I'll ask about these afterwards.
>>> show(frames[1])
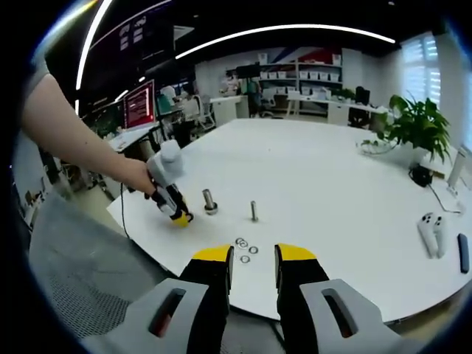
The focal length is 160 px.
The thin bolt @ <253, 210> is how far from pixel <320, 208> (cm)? 17.0 centimetres
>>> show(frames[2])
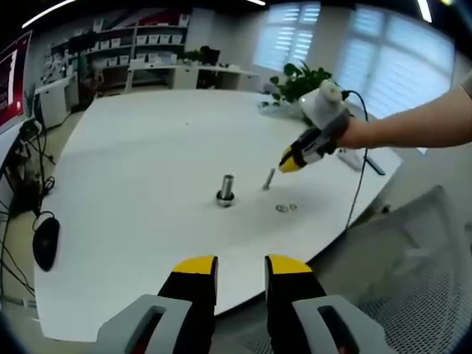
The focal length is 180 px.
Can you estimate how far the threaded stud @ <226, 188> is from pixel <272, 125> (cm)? 56.0 centimetres
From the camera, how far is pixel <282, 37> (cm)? 277.8 centimetres
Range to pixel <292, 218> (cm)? 36.4 centimetres
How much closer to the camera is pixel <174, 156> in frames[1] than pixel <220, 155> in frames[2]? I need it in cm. 25.0 centimetres
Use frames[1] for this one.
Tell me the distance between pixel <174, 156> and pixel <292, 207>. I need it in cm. 29.2 centimetres
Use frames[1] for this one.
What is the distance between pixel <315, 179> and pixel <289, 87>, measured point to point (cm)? 543.4 centimetres
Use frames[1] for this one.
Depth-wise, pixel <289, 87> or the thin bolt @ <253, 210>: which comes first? the thin bolt @ <253, 210>
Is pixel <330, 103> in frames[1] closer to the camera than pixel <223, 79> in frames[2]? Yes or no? yes
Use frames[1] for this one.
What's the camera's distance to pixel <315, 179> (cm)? 46.1 centimetres
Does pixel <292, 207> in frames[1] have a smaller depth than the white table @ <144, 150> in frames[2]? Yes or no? yes
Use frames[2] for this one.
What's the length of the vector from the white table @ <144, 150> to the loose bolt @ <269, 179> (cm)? 34.9 centimetres
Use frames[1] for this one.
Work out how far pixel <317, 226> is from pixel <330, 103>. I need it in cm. 287.3 centimetres
